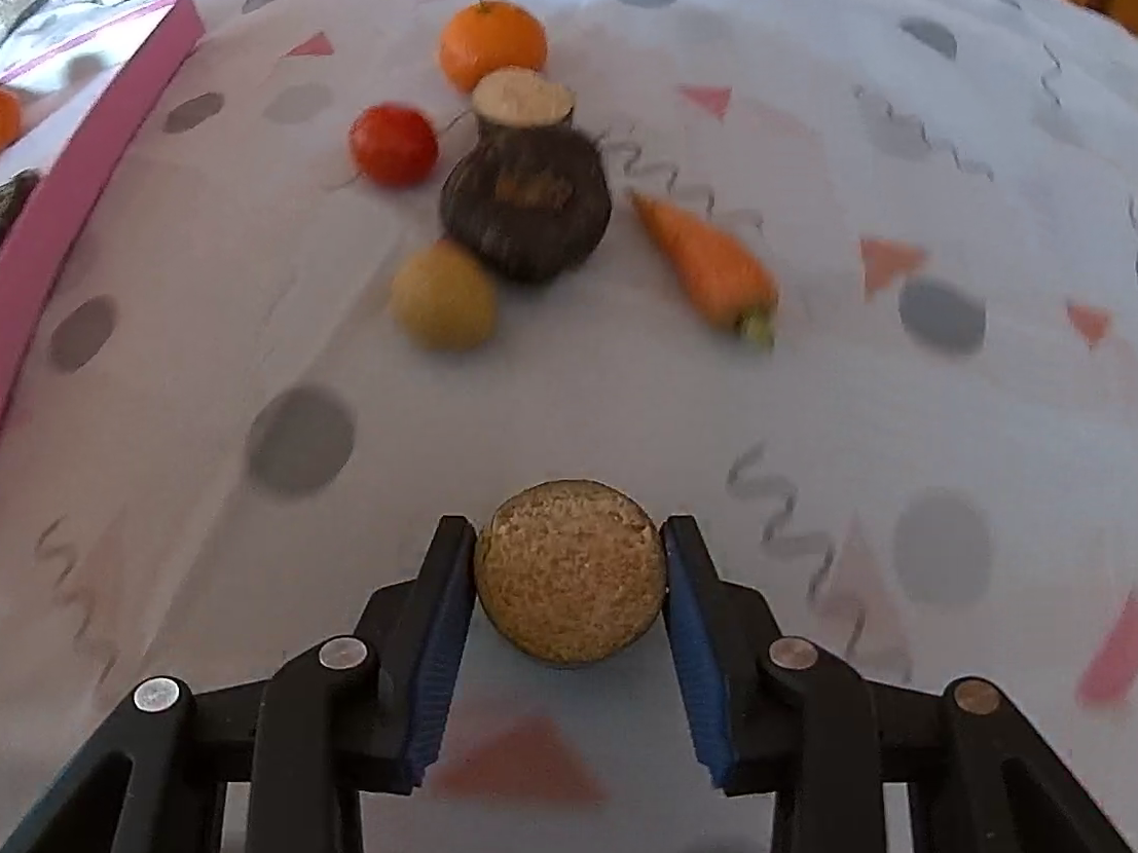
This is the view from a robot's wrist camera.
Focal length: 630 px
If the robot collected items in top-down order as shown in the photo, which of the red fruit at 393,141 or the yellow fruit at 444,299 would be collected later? the yellow fruit
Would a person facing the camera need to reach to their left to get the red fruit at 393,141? no
